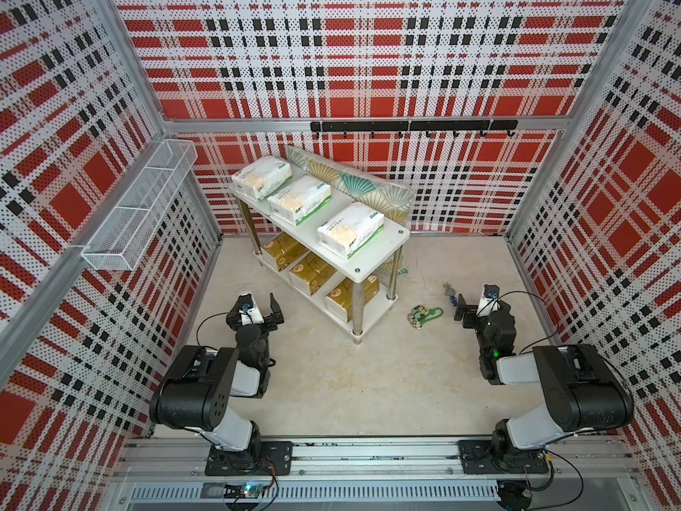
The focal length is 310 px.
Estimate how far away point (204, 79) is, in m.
0.832
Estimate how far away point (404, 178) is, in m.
1.102
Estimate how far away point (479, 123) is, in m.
0.909
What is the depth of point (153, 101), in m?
0.848
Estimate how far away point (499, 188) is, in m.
1.129
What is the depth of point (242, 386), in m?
0.616
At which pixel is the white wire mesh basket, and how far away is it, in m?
(118, 245), 0.693 m
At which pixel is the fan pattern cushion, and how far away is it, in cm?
(396, 198), 80.8 cm
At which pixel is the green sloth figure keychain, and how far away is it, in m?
(419, 315), 0.989 m
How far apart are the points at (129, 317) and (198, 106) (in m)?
0.605
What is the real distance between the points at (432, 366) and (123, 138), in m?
1.018
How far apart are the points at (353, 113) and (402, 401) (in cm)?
82.4
